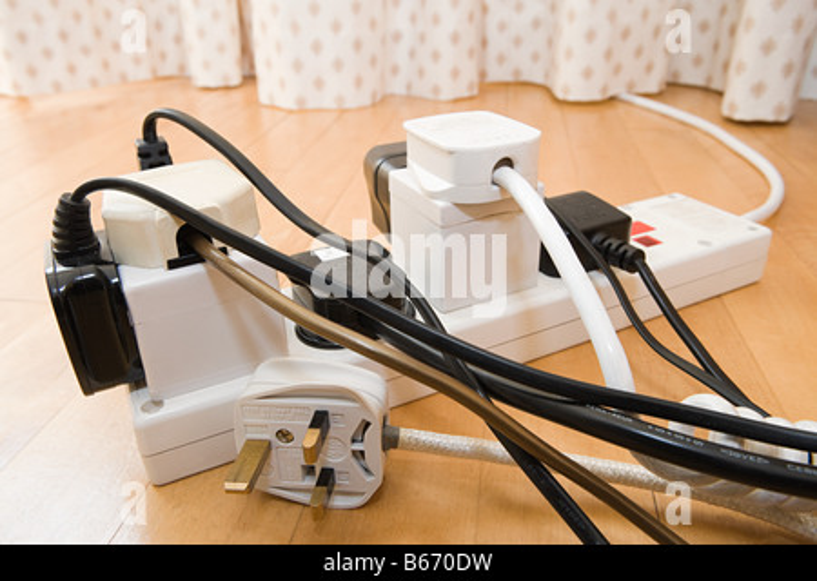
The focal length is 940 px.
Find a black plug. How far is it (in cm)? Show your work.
Location: (89, 302)
Edge pixels: (62, 196), (111, 385)
Apparent span = sqrt((111 - 62)**2 + (385 - 196)**2) = 195 px
True span ~ 6.8 cm
Depth = focal length * true span / apparent span = 940 * 6.8 / 195 = 32.8 cm
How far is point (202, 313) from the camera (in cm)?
33.7
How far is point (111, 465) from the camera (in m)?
0.361
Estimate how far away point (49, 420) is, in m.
0.385
